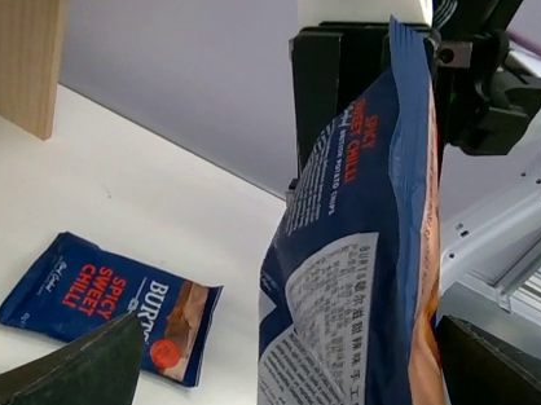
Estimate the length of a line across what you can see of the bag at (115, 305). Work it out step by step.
True size: about 18.8 cm
Edge pixels: (24, 274), (206, 336)
Apparent size = sqrt((206 - 24)^2 + (336 - 274)^2) = 192 px
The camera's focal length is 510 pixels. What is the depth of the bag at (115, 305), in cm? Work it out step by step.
Depth = focal length * true size / apparent size = 510 * 18.8 / 192 = 49.9 cm
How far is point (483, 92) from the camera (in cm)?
30.4
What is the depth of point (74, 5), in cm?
76.4
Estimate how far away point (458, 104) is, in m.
0.313
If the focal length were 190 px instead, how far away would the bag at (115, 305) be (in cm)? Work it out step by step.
Depth = focal length * true size / apparent size = 190 * 18.8 / 192 = 18.6 cm
